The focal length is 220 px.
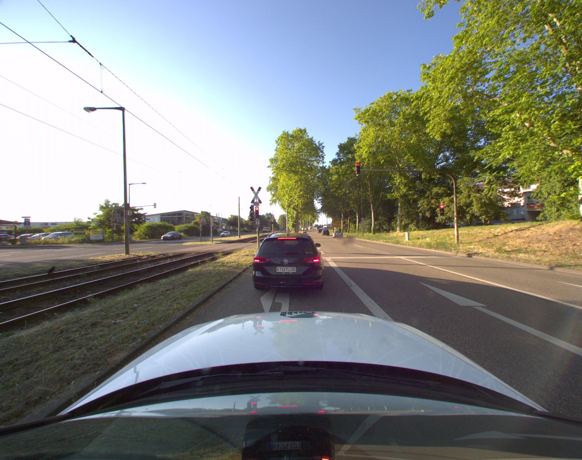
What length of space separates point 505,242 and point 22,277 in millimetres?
23288

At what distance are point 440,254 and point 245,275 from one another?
11.4m

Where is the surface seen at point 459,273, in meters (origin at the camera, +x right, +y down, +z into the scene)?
(5.48, 1.47, 7.28)

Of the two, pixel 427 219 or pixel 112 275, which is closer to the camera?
pixel 112 275

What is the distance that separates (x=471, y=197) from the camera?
25.0 metres

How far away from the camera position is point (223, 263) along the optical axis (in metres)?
9.08

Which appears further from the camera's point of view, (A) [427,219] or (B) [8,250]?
(A) [427,219]

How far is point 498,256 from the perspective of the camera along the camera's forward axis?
10.2 metres

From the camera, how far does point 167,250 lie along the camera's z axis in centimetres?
1857

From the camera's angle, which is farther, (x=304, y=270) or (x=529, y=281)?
(x=529, y=281)

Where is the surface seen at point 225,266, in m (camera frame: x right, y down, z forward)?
(-2.66, 1.44, 8.37)

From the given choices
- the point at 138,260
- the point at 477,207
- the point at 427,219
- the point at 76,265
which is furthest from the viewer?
the point at 427,219

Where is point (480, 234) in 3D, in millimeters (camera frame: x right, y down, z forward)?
(13560, 403, 15946)

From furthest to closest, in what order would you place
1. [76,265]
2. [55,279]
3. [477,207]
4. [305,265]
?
[477,207] → [76,265] → [55,279] → [305,265]

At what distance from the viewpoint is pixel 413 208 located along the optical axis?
109 feet

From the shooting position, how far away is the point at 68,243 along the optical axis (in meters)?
31.6

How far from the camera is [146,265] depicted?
35.1 feet

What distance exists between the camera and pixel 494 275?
685 cm

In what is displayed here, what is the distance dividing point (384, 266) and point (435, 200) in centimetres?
2367

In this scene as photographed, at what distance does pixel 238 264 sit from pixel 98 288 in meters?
4.24

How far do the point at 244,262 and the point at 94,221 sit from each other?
4138cm

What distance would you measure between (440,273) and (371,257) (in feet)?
14.4

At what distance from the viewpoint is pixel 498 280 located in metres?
6.21
